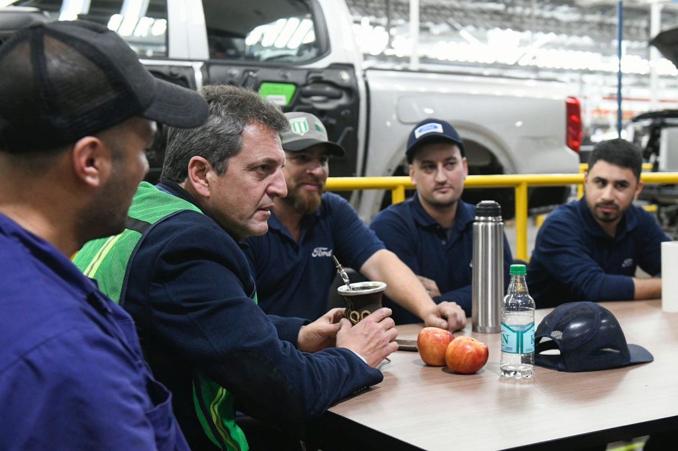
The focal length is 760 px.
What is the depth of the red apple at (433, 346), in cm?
199.1
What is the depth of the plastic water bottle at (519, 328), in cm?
189.5
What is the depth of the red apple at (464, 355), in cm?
190.2
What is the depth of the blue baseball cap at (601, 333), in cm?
195.4
